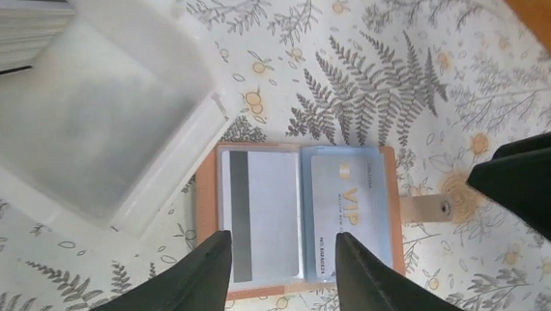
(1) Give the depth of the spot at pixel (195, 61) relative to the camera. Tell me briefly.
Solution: 9.1 in, roughly.
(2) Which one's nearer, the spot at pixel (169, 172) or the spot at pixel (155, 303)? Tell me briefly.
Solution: The spot at pixel (155, 303) is closer to the camera.
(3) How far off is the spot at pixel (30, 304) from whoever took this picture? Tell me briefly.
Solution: 9.3 in.
